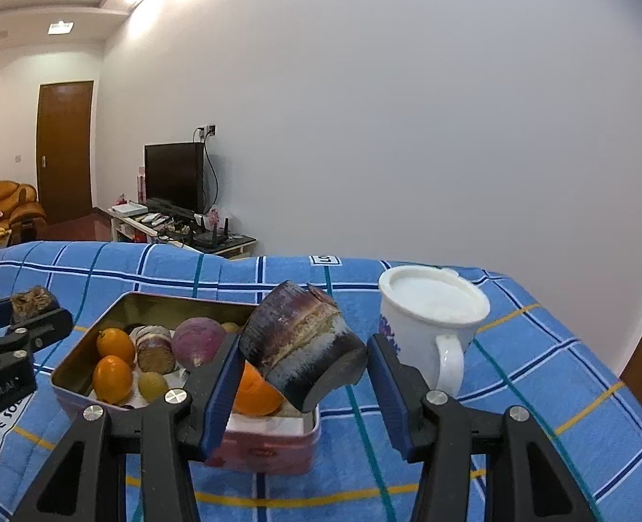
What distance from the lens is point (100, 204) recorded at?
125.23 inches

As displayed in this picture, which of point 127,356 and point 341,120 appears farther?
point 341,120

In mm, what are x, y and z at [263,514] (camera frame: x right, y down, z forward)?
(-32, 155, 127)

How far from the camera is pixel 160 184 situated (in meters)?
1.843

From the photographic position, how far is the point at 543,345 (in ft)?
0.820

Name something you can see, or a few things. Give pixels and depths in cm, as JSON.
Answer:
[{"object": "striped cut stalk", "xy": [302, 349], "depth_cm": 9.7}, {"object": "pink metal tin", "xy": [282, 449], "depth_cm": 14.1}]

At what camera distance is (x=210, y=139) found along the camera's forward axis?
5.415ft

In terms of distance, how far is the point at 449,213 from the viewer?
41.25 inches

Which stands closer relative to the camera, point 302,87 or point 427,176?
point 427,176

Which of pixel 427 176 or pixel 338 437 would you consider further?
pixel 427 176

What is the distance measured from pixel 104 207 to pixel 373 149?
12.032 feet

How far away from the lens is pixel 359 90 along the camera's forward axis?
1.101 metres

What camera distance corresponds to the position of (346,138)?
1.203m

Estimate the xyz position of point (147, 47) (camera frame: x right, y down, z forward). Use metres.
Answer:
(-1.610, -2.057, 1.873)

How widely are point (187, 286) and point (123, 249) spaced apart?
0.389ft

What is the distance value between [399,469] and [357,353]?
0.139 m

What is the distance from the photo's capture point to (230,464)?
5.83 inches

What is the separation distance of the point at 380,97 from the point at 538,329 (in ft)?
3.593
